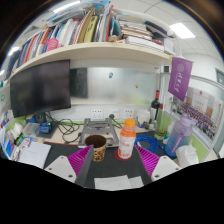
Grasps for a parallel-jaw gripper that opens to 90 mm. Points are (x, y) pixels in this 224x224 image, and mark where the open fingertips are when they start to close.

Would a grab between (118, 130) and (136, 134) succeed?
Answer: No

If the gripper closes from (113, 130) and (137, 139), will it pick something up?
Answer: No

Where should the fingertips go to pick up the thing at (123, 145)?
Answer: [[119, 127], [136, 129]]

